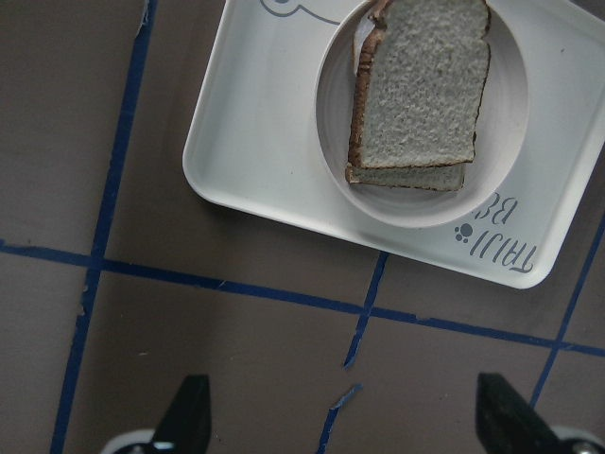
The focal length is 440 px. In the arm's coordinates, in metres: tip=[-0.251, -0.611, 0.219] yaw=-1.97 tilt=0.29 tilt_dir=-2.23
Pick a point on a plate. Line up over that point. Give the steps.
Plate: pixel (402, 207)
Spot straight below the gripper: (248, 250)
Error right in the picture ≈ 0.138 m
Error up in the picture ≈ 0.031 m
Picture right, in the arm's axes = (cos(yaw), sin(yaw)) = (cos(-1.97), sin(-1.97)) = (-0.389, -0.921)
Picture up, in the arm's axes = (-sin(yaw), cos(yaw)) = (0.921, -0.389)
Move = error right × picture right + error up × picture up = 0.138 × (-0.389, -0.921) + 0.031 × (0.921, -0.389) = (-0.025, -0.139) m
Goal = tip + move = (-0.251, -0.611) + (-0.025, -0.139) = (-0.276, -0.750) m
Distance to move = √((-0.025)² + (-0.139)²) = 0.141 m
Already lined up (within 0.02 m)? 0.141 ≥ 0.02, so no
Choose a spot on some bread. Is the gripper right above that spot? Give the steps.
Bread: pixel (423, 65)
Spot straight below the gripper: (248, 250)
Error right in the picture ≈ 0.128 m
Error up in the picture ≈ 0.143 m
Picture right, in the arm's axes = (cos(yaw), sin(yaw)) = (cos(-1.97), sin(-1.97)) = (-0.389, -0.921)
Picture up, in the arm's axes = (-sin(yaw), cos(yaw)) = (0.921, -0.389)
Move = error right × picture right + error up × picture up = 0.128 × (-0.389, -0.921) + 0.143 × (0.921, -0.389) = (0.082, -0.174) m
Goal = tip + move = (-0.251, -0.611) + (0.082, -0.174) = (-0.169, -0.785) m
Distance to move = √(0.082² + (-0.174)²) = 0.192 m
Lined up (within 0.02 m)? 0.192 ≥ 0.02, so no
